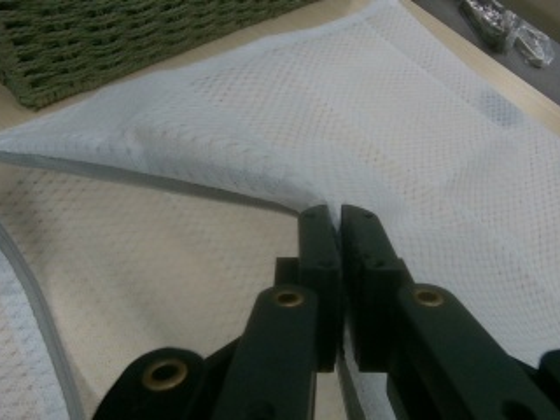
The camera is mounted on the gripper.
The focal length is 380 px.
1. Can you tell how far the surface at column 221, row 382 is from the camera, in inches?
~2.4 inches
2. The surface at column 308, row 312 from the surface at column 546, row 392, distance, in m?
~0.037 metres
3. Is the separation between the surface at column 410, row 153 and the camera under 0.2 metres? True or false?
False
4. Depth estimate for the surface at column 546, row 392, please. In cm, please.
~5.3 centimetres
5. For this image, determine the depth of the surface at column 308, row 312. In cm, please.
~6.6 centimetres
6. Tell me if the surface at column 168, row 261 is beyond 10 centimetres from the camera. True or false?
True
